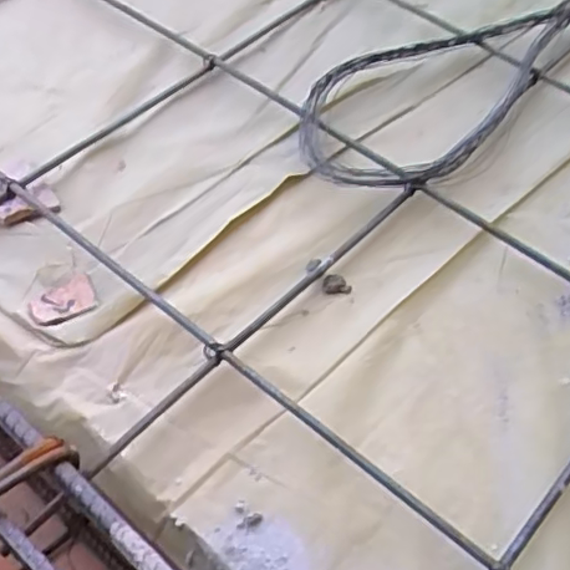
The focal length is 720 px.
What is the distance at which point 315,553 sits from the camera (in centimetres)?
42.8

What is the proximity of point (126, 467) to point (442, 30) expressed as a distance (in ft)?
1.610

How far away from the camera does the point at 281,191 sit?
23.28 inches

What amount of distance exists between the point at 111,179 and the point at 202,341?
0.612 feet

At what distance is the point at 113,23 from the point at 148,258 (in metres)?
0.291

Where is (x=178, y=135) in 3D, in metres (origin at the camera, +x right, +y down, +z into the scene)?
(-0.093, -0.132, 0.628)

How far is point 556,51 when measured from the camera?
0.695 m

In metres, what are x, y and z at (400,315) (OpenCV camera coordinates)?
(0.084, 0.022, 0.524)

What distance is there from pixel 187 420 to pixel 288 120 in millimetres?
289

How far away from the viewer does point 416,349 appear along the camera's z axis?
51.0 centimetres

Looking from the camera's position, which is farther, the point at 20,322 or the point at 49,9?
the point at 49,9

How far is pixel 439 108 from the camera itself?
660mm

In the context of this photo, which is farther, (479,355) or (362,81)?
(362,81)

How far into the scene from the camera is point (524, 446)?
18.56 inches

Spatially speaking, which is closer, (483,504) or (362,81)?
(483,504)

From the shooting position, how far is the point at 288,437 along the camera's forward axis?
467 millimetres

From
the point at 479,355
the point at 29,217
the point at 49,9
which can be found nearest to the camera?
the point at 479,355

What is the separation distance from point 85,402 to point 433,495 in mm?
241

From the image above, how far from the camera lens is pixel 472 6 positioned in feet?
2.511

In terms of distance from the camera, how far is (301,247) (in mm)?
560

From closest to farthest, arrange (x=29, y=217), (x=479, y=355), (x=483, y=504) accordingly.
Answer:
1. (x=483, y=504)
2. (x=479, y=355)
3. (x=29, y=217)

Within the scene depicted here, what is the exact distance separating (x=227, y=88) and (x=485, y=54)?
258 millimetres

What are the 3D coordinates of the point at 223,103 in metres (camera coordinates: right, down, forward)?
(-0.055, -0.163, 0.645)
